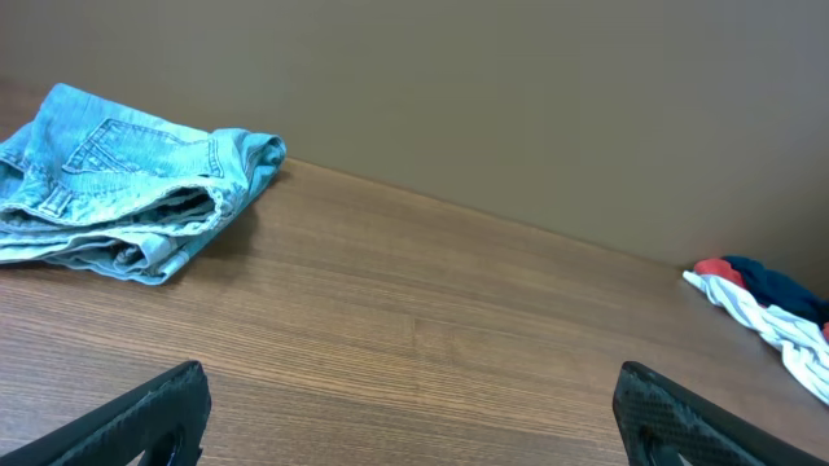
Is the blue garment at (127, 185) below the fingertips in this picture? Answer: No.
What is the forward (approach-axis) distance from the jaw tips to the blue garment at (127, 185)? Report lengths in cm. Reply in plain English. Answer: Looks like 27.4 cm.
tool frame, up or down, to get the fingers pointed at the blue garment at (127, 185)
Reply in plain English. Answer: The gripper should go down.
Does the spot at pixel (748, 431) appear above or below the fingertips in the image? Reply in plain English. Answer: In the image, the spot at pixel (748, 431) is below the fingertips.
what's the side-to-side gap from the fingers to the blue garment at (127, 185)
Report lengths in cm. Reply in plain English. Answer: Something like 25.1 cm to the left.
